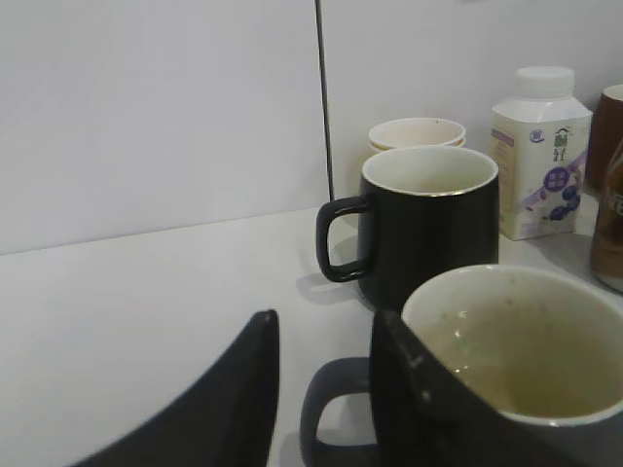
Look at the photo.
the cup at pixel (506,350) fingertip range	12 cm.
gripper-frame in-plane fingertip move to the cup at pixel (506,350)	Right 8 cm; down 5 cm.
